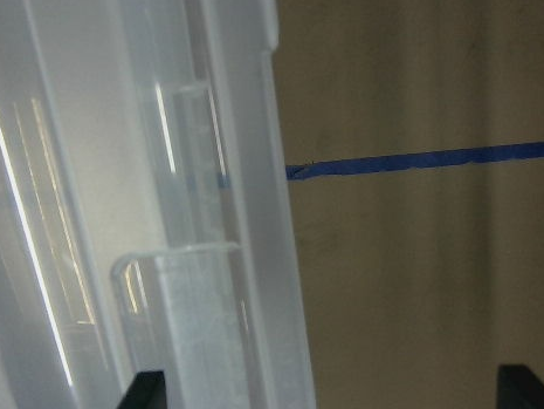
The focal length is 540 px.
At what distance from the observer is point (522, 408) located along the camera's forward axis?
12.9cm

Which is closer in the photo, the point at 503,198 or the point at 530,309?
the point at 503,198

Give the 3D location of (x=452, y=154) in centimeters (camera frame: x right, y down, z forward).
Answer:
(11.0, -3.1, 32.8)

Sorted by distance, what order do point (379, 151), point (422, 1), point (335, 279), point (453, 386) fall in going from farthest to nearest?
point (453, 386) > point (335, 279) > point (379, 151) > point (422, 1)

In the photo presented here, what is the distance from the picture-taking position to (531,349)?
0.37 m

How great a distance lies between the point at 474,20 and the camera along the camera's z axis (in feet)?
0.99

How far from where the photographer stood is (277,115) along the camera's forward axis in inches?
12.72

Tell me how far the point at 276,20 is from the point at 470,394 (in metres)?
0.29

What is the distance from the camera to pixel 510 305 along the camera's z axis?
36.3 cm

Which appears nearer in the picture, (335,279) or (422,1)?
(422,1)

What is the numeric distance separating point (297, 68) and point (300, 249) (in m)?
0.12

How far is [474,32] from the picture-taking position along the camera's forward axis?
30.4cm

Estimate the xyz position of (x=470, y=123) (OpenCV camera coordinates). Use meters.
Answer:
(0.119, -0.048, 0.322)

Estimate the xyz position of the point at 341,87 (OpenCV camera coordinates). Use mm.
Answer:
(41, -69, 317)

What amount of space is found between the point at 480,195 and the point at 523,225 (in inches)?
1.42

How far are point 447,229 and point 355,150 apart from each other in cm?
8.0

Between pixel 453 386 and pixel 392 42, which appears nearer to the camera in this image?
pixel 392 42

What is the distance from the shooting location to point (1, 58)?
1.002 ft

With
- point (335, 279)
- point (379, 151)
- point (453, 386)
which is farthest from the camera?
point (453, 386)

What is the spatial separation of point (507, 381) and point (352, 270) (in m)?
0.22

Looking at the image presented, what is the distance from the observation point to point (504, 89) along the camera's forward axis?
1.032 feet

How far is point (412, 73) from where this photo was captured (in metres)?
0.31

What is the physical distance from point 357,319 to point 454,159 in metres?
0.12
